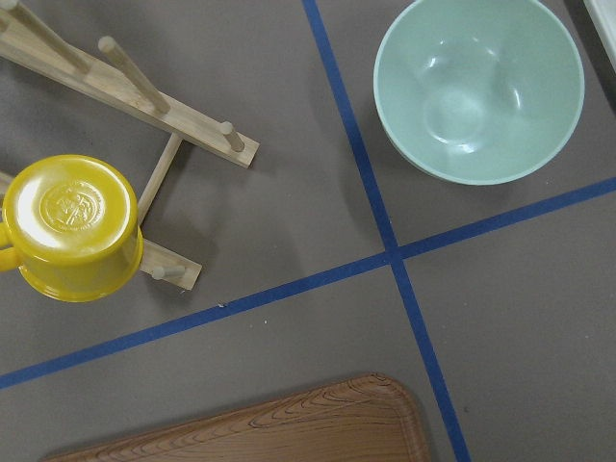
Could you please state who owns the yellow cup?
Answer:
The owner of the cup cannot be determined from the photo.
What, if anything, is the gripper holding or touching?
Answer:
Nothing that is visible.
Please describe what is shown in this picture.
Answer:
The picture shows a grey surface marked with crossing blue lines, on which there are a yellow cup on a wooden peg rack, a pale green bowl and a brown wood-grained tray.
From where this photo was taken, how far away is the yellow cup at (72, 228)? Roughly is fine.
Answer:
24 cm.
